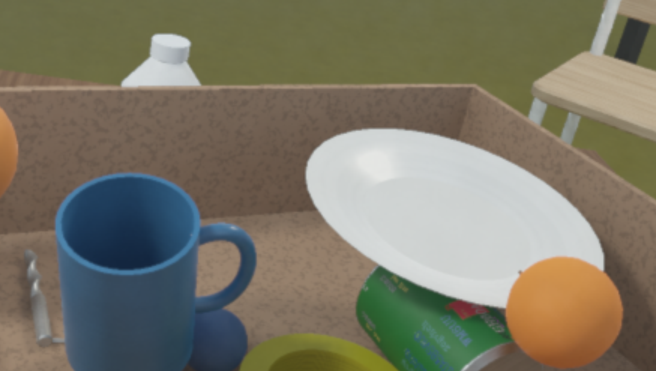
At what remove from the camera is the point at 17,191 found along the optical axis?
673 millimetres

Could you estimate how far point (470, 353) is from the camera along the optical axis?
55.2cm

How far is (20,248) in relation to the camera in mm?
673

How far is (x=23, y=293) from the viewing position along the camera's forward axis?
0.63 m

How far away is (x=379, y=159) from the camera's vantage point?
2.268ft

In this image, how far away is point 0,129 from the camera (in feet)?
1.75

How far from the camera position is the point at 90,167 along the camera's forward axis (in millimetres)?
694

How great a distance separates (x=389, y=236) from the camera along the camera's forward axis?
61.9cm

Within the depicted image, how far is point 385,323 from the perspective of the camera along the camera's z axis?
23.70 inches
